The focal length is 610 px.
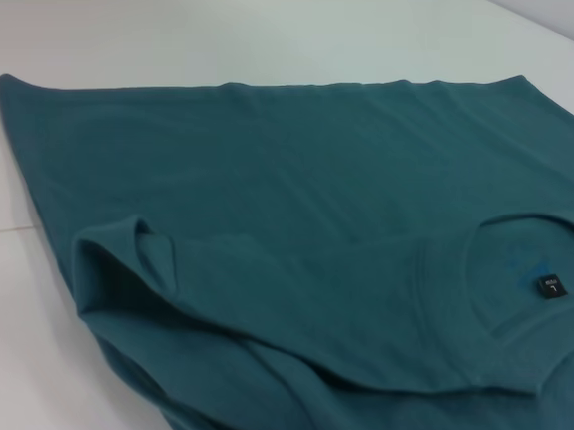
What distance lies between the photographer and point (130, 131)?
1.400 ft

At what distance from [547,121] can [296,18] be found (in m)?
0.315

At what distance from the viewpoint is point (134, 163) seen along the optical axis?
393mm

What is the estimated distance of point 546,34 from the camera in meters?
0.918

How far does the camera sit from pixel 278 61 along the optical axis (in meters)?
0.603

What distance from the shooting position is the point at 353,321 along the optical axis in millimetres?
308

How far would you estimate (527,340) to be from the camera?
0.321 meters

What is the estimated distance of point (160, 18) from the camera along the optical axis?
638 millimetres

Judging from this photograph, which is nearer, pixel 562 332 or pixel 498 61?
pixel 562 332

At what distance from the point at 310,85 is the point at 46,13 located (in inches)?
10.45

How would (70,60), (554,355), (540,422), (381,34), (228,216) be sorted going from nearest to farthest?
(540,422) < (554,355) < (228,216) < (70,60) < (381,34)

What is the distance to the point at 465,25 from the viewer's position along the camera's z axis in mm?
869

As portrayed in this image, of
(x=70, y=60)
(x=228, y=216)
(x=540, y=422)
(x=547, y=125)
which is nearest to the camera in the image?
(x=540, y=422)

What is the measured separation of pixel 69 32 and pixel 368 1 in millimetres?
467

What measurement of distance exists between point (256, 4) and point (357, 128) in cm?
32.4

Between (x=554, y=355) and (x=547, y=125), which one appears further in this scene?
(x=547, y=125)

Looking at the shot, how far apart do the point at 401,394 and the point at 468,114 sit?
37.0 cm

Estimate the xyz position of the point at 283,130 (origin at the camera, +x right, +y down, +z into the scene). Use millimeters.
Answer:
(-3, -67, 476)

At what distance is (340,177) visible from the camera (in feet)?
1.420

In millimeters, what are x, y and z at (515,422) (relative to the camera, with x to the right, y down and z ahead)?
(102, 92, 276)

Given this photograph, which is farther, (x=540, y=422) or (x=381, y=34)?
(x=381, y=34)

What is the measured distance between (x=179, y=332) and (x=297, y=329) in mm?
58

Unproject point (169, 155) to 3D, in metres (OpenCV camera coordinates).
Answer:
(-0.080, -0.041, 0.411)
